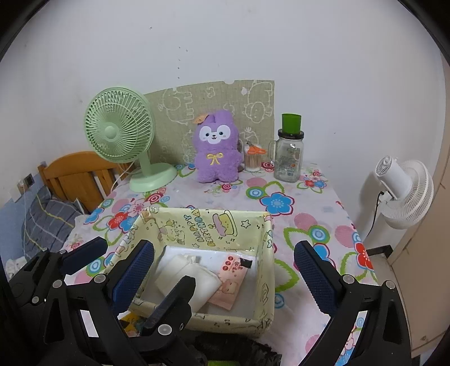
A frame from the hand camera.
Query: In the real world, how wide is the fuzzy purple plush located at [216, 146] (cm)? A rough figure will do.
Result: The fuzzy purple plush located at [216, 146]: about 12 cm.
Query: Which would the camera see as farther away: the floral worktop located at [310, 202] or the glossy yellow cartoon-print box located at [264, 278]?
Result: The farther one is the floral worktop.
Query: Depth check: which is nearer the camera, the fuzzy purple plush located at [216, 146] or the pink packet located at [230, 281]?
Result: Going with the pink packet.
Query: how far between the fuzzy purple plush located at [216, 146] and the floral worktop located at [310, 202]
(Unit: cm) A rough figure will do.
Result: Close to 29 cm.
